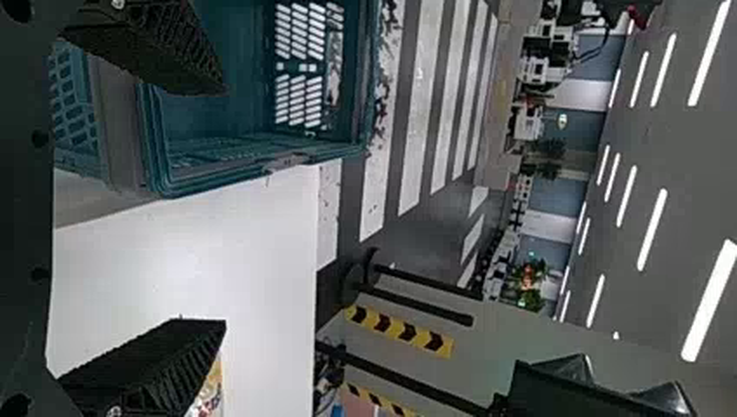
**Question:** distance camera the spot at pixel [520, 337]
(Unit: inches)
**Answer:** 103.8 in

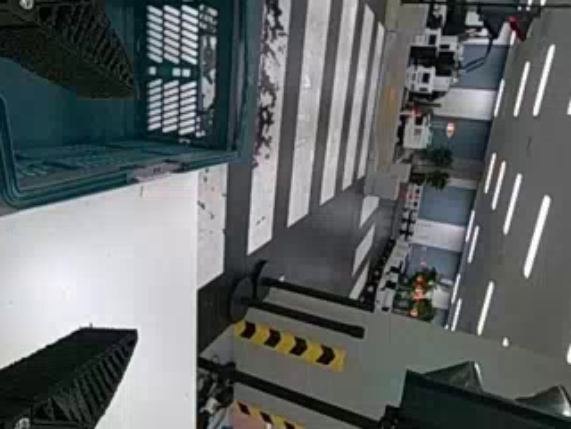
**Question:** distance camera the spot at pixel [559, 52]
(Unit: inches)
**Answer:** 254.9 in

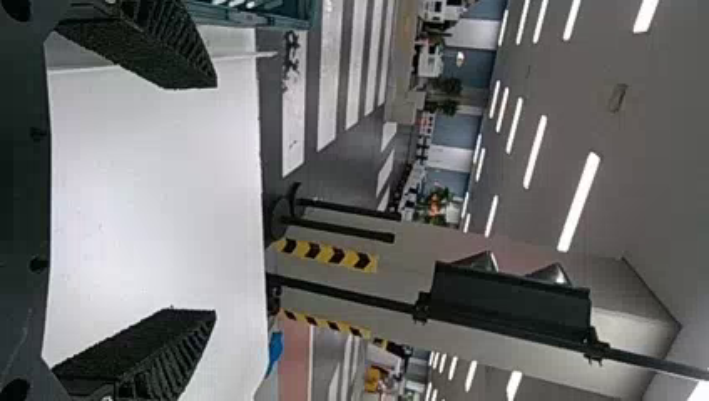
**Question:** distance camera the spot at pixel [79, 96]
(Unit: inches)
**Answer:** 13.7 in

